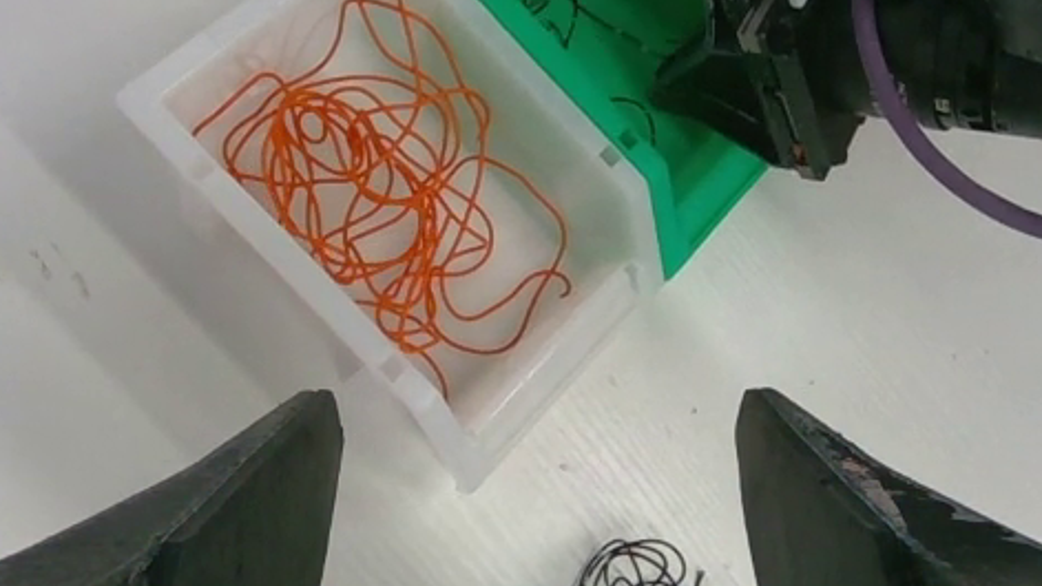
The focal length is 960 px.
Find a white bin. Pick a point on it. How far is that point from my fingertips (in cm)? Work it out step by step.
Where the fingertips would meet: at (535, 405), depth: about 14.9 cm
White bin: at (288, 12), depth: about 35.1 cm
Forward = object depth - fingertip depth = 35.1 - 14.9 = 20.2 cm
Right of the fingertips: about -9.3 cm
Down from the fingertips: about -11.9 cm
Distance = sqrt(forward^2 + right^2 + down^2) = sqrt(20.2^2 + (-9.3)^2 + (-11.9)^2) = 25.2 cm
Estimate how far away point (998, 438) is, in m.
0.48
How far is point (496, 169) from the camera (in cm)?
40.8
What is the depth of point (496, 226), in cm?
41.3
